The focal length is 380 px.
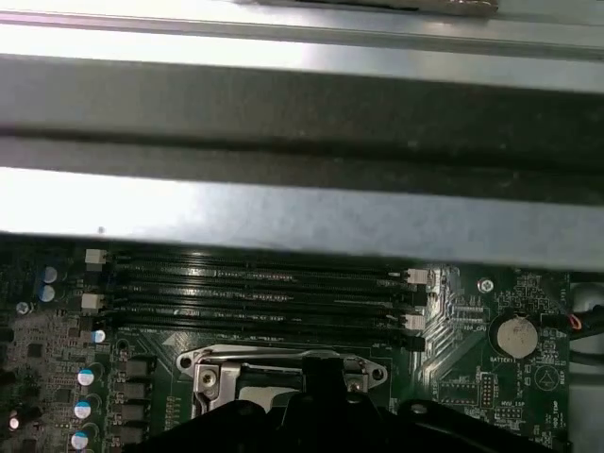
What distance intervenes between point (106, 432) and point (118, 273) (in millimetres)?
78

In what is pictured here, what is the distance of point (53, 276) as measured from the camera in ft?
0.577

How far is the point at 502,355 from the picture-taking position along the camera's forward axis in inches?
7.25

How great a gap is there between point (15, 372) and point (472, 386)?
224mm

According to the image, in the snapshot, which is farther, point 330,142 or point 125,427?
point 125,427

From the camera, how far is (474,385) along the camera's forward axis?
18.3cm

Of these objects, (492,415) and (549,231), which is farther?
(492,415)

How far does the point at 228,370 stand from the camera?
17.7 cm

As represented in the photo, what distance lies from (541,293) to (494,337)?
0.034 m

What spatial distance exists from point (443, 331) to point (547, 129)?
165 mm

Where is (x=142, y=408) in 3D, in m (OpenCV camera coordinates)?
(-0.074, 0.084, 0.175)

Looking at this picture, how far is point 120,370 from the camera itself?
18.1 centimetres

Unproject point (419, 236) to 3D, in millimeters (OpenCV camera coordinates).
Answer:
(12, 1, 39)

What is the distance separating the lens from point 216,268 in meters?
0.184

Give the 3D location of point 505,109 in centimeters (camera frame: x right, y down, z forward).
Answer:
(2.1, -1.2, 3.8)

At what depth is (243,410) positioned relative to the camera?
10.5 cm

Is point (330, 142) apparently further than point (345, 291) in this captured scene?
No

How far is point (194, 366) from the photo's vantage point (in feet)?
0.586

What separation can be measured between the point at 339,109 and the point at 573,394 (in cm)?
23.5

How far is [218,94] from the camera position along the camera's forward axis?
0.038 meters

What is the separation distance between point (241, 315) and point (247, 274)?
0.80 inches
